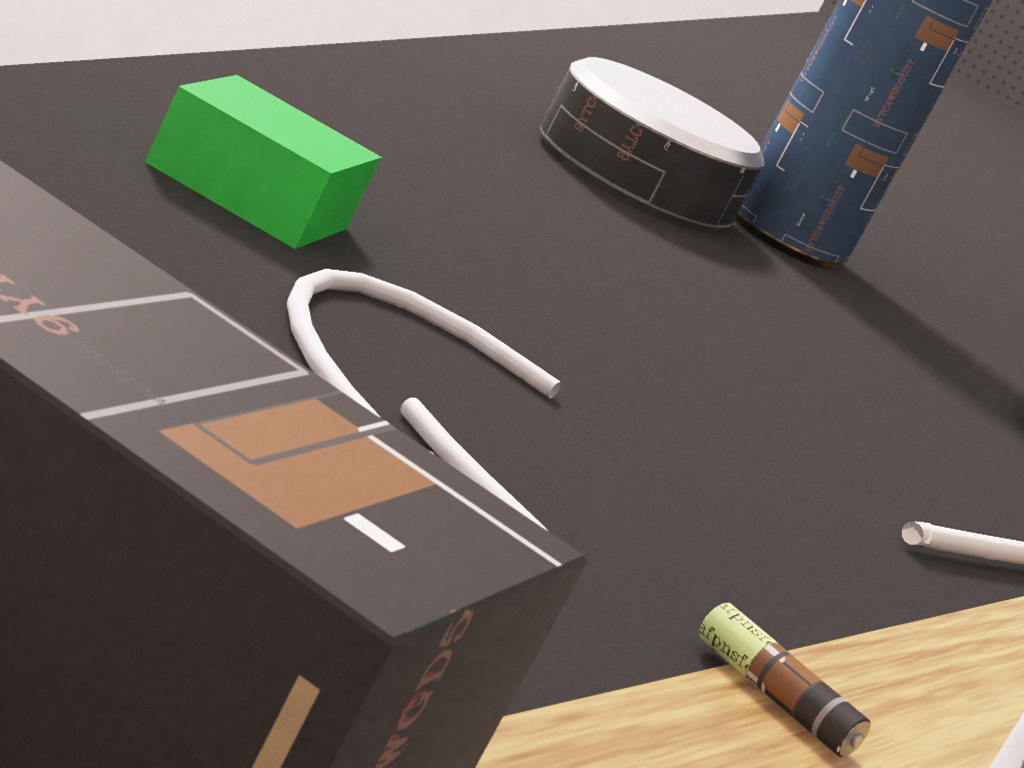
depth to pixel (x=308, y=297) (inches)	24.5
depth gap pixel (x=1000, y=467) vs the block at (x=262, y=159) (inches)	5.8
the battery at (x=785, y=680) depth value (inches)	20.7
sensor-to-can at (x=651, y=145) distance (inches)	35.2
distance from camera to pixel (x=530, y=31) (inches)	44.6
